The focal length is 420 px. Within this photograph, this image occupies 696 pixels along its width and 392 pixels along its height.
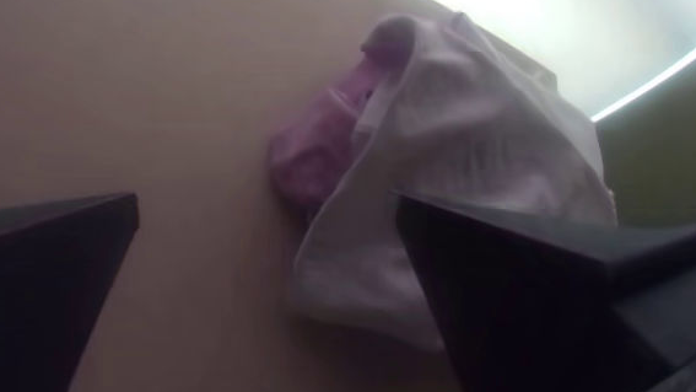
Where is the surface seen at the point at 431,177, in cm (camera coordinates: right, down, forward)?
(5.4, -1.0, 26.9)

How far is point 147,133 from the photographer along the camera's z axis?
1.010 feet

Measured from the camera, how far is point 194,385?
28.3 centimetres

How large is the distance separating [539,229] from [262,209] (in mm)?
285

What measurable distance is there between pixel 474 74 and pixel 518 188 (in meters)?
0.091

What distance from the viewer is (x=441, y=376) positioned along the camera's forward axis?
0.367m

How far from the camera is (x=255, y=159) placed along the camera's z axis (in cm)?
34.2

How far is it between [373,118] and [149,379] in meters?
0.245

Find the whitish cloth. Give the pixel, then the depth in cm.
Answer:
(467, 148), 26.9 cm

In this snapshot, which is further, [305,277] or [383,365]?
[383,365]

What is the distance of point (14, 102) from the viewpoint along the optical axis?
260 mm

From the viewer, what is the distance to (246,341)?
0.307 m

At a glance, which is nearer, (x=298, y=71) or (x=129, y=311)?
(x=129, y=311)

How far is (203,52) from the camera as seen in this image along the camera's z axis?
34.2cm

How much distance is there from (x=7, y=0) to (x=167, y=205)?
0.256 metres

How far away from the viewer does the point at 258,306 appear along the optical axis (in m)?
0.317

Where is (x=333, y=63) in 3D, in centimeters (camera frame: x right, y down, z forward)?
(-1.3, -12.8, 39.6)
